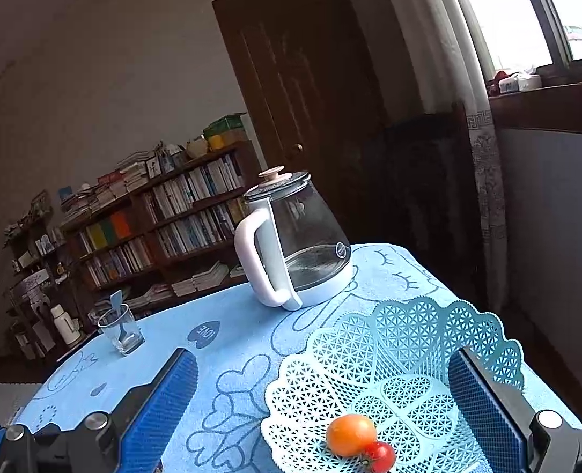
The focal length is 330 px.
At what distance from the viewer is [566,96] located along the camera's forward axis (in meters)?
0.503

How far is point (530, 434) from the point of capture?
2.12 inches

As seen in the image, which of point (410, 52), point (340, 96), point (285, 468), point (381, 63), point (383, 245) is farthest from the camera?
point (340, 96)

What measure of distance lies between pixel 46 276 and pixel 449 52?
2.665 meters

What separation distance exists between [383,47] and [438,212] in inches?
33.51

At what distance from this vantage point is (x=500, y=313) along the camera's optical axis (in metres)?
1.082

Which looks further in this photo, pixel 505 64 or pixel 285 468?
pixel 505 64

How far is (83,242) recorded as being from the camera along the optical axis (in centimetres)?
223.6

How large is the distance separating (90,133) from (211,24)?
1.181m

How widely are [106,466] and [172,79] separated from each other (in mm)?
2276

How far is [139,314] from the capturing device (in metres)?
2.247

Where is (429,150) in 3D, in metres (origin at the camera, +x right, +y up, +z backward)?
(0.532, 0.341, -1.173)

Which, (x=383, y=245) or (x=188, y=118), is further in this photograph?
(x=188, y=118)

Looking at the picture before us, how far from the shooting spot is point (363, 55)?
1678 millimetres

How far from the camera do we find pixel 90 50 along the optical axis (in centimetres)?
191.1

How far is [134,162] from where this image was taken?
1911 millimetres

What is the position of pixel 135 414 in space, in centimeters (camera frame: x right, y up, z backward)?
(-4.5, -4.8, -7.5)

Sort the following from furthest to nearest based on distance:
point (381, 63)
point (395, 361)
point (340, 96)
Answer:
point (340, 96) → point (381, 63) → point (395, 361)

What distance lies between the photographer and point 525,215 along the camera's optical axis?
2.818ft

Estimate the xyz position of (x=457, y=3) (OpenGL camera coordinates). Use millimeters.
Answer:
(522, 791, -785)

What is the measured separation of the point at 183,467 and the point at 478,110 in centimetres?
115.6

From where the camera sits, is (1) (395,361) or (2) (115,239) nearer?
(1) (395,361)

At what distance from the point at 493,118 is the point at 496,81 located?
0.134 meters
